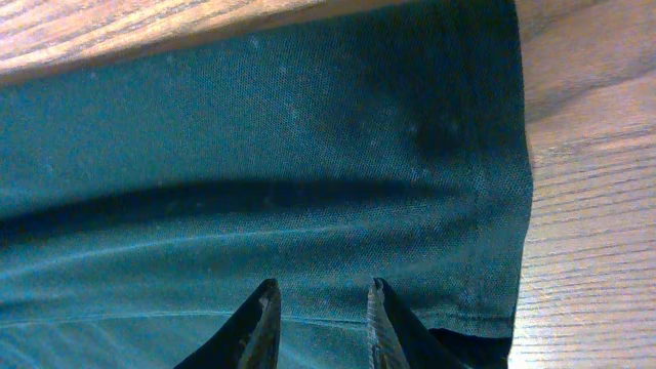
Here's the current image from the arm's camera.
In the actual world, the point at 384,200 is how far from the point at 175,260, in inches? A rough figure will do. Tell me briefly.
approx 4 in
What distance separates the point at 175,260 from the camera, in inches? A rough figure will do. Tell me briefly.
It's roughly 7 in from the lens.
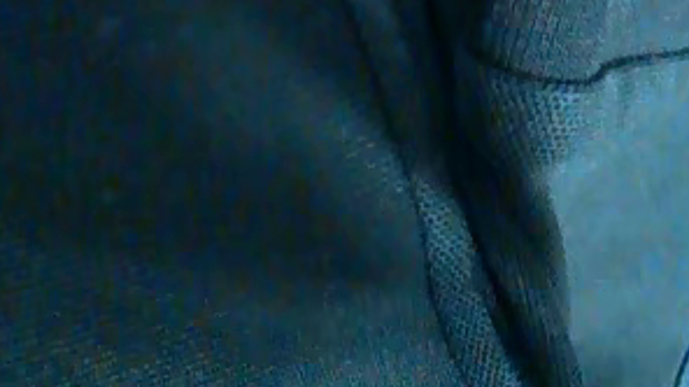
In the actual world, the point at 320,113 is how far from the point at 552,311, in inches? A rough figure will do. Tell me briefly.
approx 2 in
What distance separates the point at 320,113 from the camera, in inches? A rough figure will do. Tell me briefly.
It's roughly 4 in from the lens.
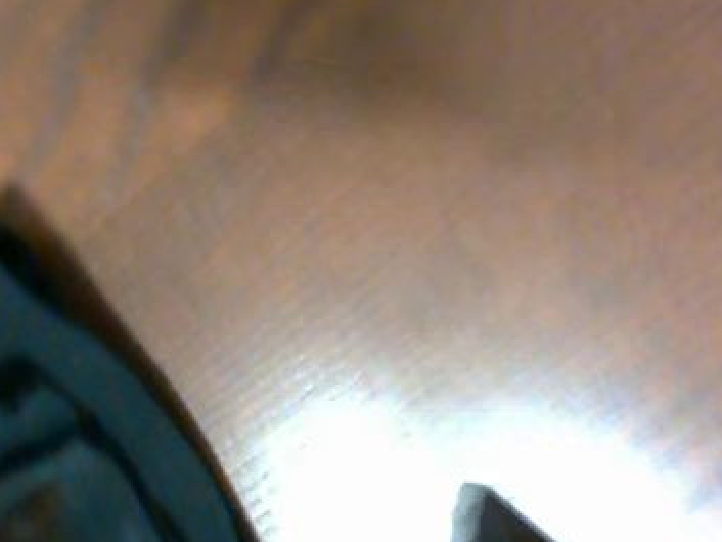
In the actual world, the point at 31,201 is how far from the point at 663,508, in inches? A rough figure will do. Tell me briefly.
approx 7 in
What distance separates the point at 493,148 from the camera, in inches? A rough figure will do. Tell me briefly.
It's roughly 6 in from the lens.
